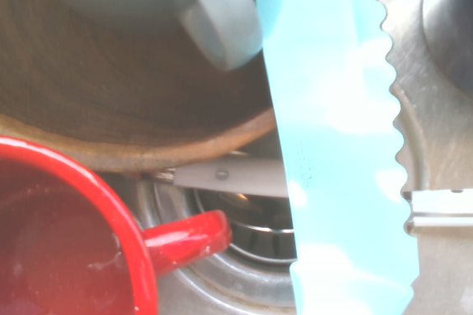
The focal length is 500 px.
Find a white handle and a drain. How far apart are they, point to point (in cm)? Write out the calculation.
White handle: pixel (251, 176), depth: about 20.9 cm
Drain: pixel (260, 219), depth: about 21.5 cm
Gap across the image: about 1.9 cm
Depth gap = 21.5 - 20.9 = 0.6 cm
Straight-line distance = sqrt(gap across the image^2 + depth gap^2) = sqrt(1.9^2 + 0.6^2) = 2.0 cm
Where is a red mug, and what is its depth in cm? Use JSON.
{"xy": [62, 264], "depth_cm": 21.1}
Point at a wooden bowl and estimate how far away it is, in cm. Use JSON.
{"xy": [119, 102], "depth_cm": 21.3}
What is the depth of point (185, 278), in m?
0.212
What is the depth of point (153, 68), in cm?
21.5
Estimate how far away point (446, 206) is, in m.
0.207
